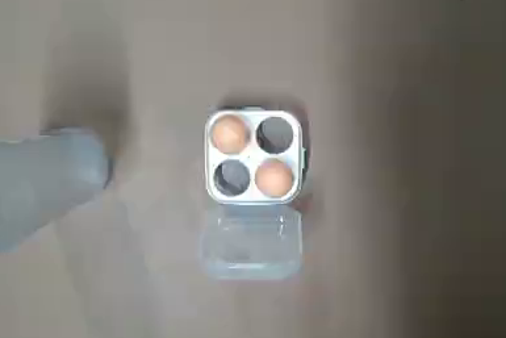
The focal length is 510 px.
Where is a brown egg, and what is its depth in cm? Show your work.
Position in the image: (275, 178)
Opposite edges: (260, 165), (287, 192)
Size in the image = sqrt((287 - 260)^2 + (192 - 165)^2) = 38 px
Real size: about 4.1 cm
Depth = focal length * real size / size in the image = 510 * 4.1 / 38 = 55.0 cm
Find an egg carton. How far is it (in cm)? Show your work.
Position in the image: (231, 171)
Opposite edges: (205, 156), (305, 156)
Size in the image = 305 - 205 = 100 px
Real size: about 10.9 cm
Depth = focal length * real size / size in the image = 510 * 10.9 / 100 = 55.6 cm
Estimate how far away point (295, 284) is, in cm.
62.0
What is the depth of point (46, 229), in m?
0.607
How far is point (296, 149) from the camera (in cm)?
55.4
